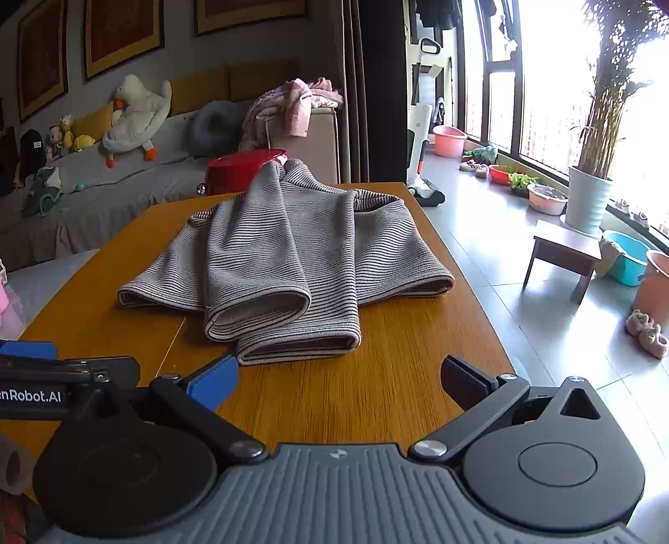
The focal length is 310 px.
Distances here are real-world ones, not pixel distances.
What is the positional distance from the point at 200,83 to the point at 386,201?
1.715 metres

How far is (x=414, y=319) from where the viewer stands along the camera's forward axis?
25.4 centimetres

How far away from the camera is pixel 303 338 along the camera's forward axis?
209mm

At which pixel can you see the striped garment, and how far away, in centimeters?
(288, 259), 29.5 centimeters

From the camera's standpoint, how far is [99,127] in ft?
4.687

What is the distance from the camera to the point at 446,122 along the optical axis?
368.9 cm

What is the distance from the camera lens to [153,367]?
0.216m

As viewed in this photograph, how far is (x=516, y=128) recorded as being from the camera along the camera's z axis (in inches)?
96.15

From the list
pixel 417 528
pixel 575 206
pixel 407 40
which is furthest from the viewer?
pixel 575 206

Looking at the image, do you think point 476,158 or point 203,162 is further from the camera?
point 476,158

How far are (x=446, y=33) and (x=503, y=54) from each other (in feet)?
4.075

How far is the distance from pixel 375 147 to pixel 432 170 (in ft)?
4.901

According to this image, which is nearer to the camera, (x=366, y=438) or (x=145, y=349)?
(x=366, y=438)

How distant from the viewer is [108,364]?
0.128 meters

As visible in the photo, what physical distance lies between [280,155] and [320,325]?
685 millimetres

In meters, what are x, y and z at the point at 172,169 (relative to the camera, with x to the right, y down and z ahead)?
(-0.808, -0.555, 1.288)

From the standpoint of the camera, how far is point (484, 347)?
22.1cm

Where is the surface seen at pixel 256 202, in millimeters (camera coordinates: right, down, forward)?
(-106, -104, 382)
